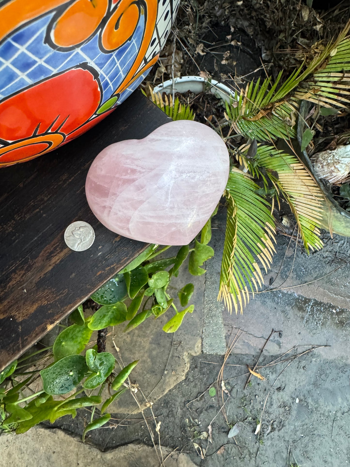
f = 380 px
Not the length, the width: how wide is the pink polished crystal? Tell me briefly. 4.5 inches
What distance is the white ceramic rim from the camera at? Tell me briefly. It's 18.3 inches away.
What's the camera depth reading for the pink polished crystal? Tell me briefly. Estimated at 11.3 inches.
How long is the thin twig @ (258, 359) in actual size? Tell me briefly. Approximately 3.8 inches.
